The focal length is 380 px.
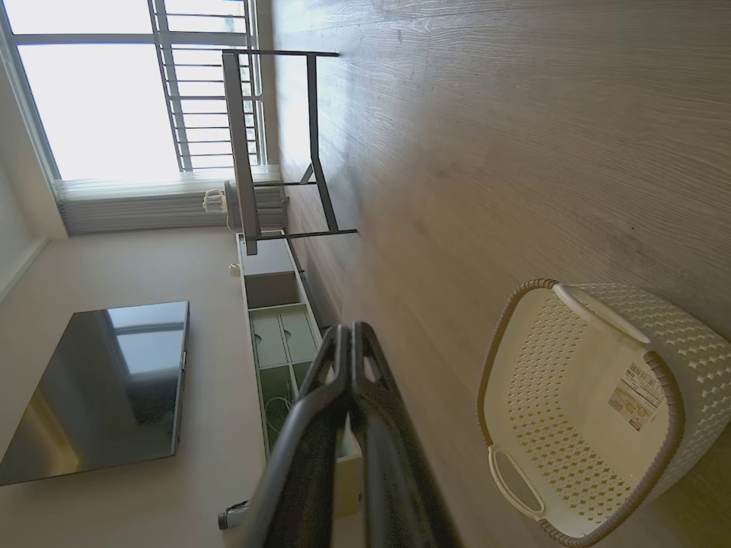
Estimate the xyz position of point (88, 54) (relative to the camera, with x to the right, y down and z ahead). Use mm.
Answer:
(-2293, -1826, 2928)

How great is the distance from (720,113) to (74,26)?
408.6 cm

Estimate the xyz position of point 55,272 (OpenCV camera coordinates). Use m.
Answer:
(-2.316, -0.008, 2.668)

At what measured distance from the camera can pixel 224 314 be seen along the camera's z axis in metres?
2.409

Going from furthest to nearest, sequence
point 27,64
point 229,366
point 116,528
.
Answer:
1. point 27,64
2. point 229,366
3. point 116,528

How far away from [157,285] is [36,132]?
1.894 metres

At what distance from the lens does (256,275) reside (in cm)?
219.5

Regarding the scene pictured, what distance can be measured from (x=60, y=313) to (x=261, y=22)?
278.5cm

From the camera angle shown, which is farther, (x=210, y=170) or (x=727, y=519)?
(x=210, y=170)

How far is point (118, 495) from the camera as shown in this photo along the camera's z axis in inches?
56.42

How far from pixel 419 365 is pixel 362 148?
853 millimetres

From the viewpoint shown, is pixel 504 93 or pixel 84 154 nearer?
pixel 504 93

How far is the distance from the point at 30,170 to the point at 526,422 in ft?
13.138

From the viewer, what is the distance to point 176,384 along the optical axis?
180.3 centimetres

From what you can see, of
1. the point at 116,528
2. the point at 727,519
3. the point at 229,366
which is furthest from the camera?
the point at 229,366

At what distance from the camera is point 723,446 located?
412mm

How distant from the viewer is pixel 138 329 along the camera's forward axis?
6.959ft

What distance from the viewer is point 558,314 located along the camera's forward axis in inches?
19.17

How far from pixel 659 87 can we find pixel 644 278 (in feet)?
0.751

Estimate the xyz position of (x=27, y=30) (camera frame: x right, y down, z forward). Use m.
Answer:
(-2.688, -1.951, 2.733)

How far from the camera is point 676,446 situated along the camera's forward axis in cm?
30.4

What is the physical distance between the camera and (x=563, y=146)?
58.5 centimetres

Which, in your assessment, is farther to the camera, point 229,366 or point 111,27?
point 111,27
